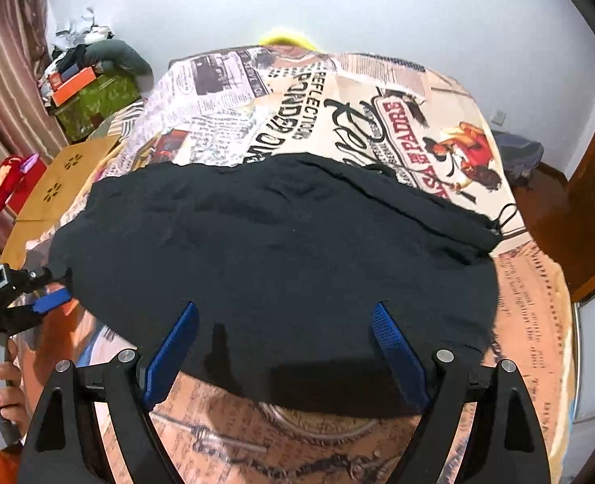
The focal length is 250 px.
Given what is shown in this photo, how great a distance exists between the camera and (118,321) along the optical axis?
0.167 meters

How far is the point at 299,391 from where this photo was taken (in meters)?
0.140

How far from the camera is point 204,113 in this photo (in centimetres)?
38.9

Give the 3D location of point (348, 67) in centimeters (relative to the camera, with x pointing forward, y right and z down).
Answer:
(40.0, 10.6, -34.7)

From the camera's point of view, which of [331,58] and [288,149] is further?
[331,58]

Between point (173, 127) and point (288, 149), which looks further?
point (173, 127)

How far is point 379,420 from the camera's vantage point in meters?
0.136

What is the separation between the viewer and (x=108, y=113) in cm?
100.1

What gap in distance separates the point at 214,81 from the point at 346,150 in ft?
1.076

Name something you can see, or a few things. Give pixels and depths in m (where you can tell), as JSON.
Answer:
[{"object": "newspaper-print bedspread", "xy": [251, 106], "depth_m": 0.404}, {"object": "plain black garment", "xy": [275, 251]}]

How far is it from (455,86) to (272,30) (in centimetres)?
97.1

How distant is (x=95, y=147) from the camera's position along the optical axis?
22.05 inches

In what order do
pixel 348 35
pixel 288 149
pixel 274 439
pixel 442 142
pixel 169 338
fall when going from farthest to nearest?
pixel 348 35
pixel 442 142
pixel 288 149
pixel 274 439
pixel 169 338

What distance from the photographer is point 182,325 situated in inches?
3.49

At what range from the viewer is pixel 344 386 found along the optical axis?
138 mm

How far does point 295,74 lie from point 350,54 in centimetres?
13.4

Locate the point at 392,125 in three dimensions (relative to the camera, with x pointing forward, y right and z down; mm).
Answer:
(368, 165, -196)

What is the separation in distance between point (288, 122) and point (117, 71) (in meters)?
1.465
